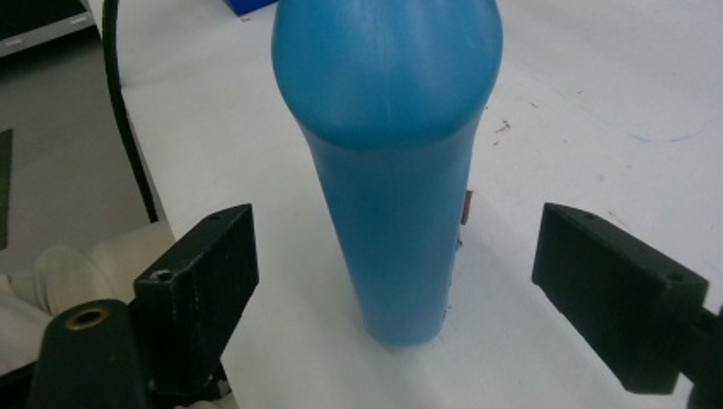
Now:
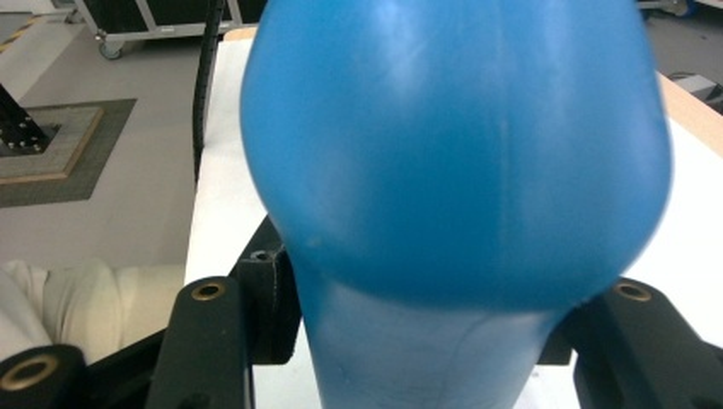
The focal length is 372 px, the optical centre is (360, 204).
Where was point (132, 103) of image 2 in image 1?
[8, 135]
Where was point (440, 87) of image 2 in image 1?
out of view
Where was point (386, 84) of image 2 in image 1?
out of view
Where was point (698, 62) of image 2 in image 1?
out of view
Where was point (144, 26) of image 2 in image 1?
out of view
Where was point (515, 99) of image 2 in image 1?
out of view
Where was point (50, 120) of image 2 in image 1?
out of view
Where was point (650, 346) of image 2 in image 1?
on the gripper
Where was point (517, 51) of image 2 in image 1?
out of view
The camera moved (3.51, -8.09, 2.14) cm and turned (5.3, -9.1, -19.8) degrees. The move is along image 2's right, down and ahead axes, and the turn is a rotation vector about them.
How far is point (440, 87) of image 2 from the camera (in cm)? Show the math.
Same point in image 1: out of view, so can't triangulate
Depth ≈ 4.3 cm
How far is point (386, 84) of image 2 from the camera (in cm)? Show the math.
Same point in image 1: out of view, so can't triangulate
Depth ≈ 4.4 cm
